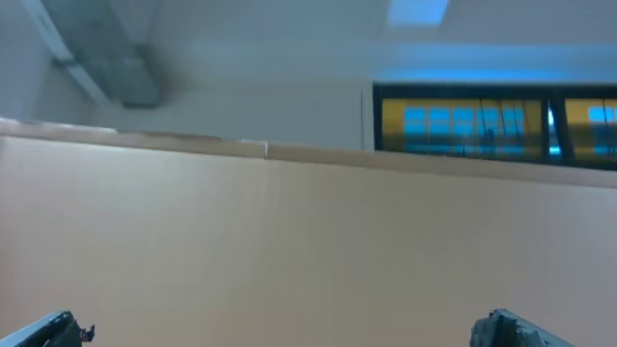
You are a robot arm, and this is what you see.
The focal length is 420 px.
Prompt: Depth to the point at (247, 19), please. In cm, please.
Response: Roughly 261.5 cm.

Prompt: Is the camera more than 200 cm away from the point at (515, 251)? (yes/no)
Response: No.

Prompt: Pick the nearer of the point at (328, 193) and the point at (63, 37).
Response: The point at (328, 193).

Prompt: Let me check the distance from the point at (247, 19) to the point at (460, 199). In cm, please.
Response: Roughly 222.7 cm.

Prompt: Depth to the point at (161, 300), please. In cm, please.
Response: Roughly 63.2 cm.

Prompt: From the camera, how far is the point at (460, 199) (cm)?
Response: Roughly 73.7 cm.

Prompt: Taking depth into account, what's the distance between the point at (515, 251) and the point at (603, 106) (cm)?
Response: Roughly 206.6 cm.

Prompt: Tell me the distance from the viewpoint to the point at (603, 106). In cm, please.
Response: Roughly 229.1 cm.

